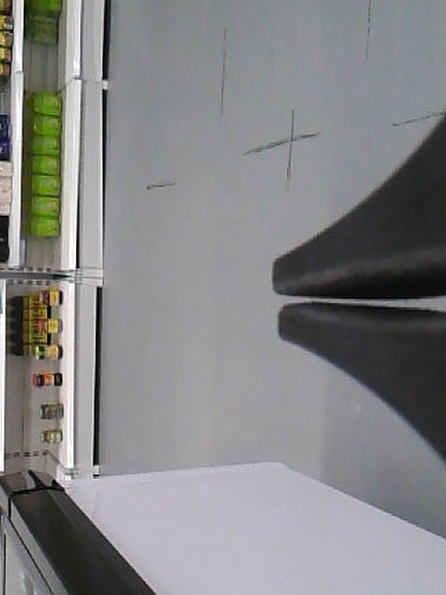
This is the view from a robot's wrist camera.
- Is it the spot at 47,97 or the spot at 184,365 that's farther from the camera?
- That would be the spot at 47,97.
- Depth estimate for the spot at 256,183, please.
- Looks like 6.5 feet.
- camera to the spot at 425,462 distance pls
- Estimated at 4.6 feet.
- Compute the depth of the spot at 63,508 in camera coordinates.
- That's 2.9 feet.
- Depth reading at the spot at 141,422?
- Roughly 8.9 feet from the viewpoint.
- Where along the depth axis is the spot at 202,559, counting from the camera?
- Estimated at 2.6 feet.
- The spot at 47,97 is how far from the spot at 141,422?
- Approximately 5.4 feet.
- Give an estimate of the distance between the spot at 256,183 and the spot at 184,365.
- Somewhere around 2.4 feet.
